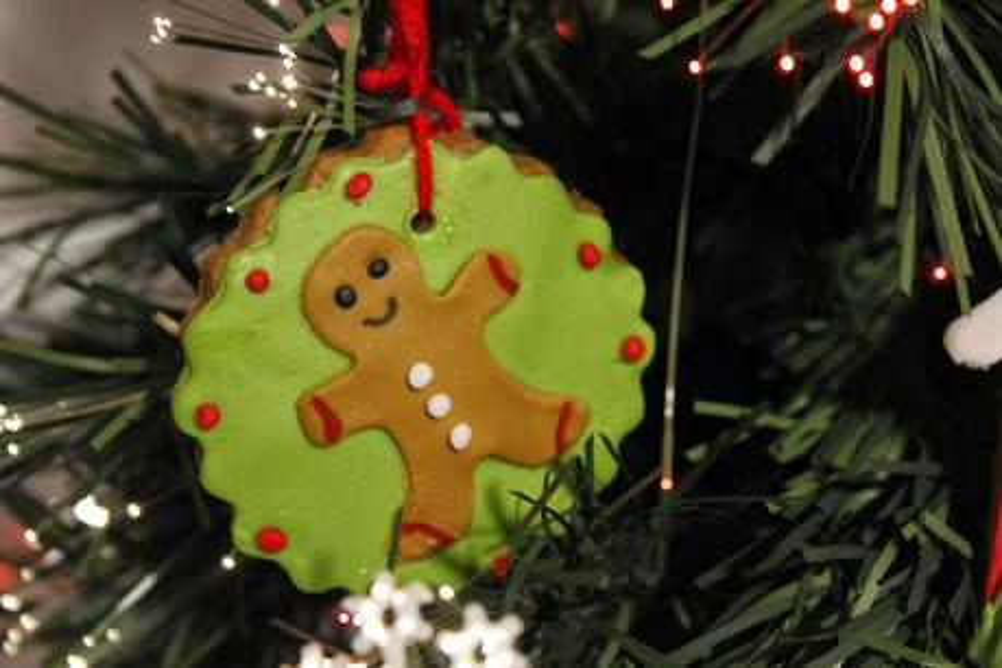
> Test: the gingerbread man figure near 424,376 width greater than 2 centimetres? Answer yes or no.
Yes.
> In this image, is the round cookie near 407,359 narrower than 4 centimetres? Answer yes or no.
No.
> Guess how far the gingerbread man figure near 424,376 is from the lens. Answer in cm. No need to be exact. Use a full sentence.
Looking through the camera, the gingerbread man figure near 424,376 is about 35 centimetres away.
